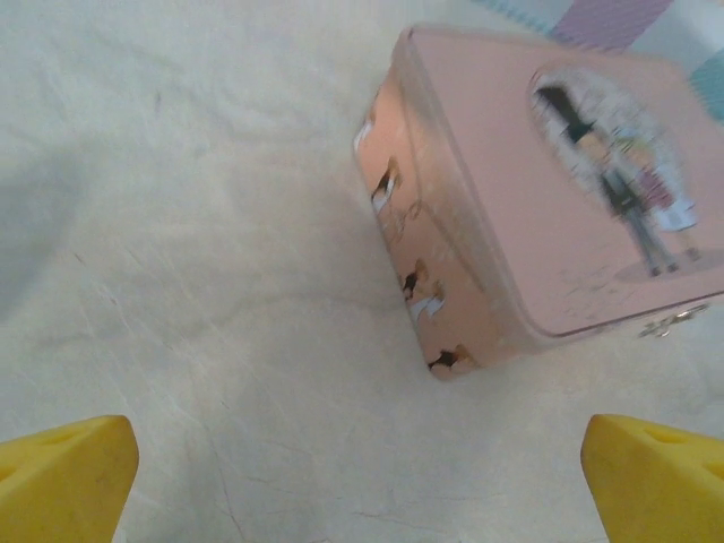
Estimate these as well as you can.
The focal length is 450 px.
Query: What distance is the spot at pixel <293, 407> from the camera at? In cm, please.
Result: 21.7cm.
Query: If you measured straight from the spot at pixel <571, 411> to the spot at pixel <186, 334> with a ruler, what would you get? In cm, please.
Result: My estimate is 23.1cm.
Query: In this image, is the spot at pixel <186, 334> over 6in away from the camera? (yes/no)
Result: Yes.
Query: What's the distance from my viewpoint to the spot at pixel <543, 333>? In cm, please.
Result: The spot at pixel <543, 333> sits about 17.9cm away.
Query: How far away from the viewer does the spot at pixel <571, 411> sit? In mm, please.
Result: About 273mm.
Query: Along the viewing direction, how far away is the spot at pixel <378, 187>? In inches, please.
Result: The camera is 10.7in from the spot at pixel <378, 187>.
